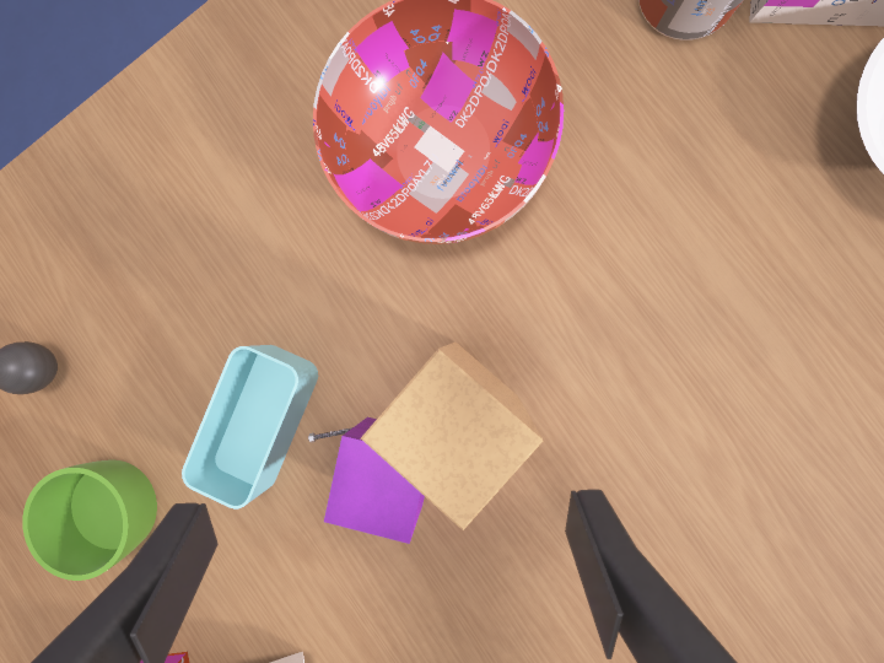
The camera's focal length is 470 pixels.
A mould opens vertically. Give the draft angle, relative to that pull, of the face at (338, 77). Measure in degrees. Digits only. 11
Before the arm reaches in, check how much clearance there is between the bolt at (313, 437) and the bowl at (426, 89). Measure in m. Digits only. 0.111
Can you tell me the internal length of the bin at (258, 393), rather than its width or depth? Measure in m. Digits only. 0.079
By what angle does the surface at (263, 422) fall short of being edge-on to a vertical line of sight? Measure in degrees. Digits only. 90
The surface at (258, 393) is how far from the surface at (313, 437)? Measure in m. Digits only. 0.042
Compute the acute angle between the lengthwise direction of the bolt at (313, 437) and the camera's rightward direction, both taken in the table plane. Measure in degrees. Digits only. 12
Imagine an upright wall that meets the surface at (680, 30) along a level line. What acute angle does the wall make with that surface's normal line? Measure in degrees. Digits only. 90
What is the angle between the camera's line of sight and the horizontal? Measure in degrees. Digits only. 85
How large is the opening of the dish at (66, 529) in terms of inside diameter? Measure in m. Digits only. 0.056
